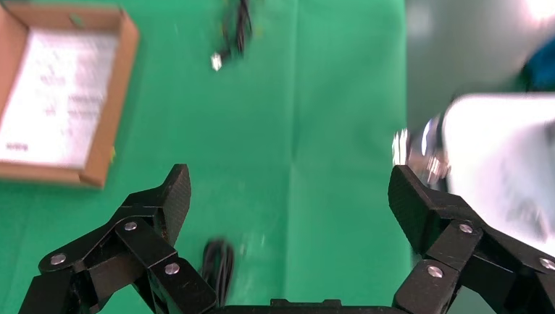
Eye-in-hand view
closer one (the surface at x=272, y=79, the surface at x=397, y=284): surface at x=397, y=284
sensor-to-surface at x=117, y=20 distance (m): 0.44
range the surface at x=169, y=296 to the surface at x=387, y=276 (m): 0.35
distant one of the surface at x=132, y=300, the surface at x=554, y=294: surface at x=132, y=300
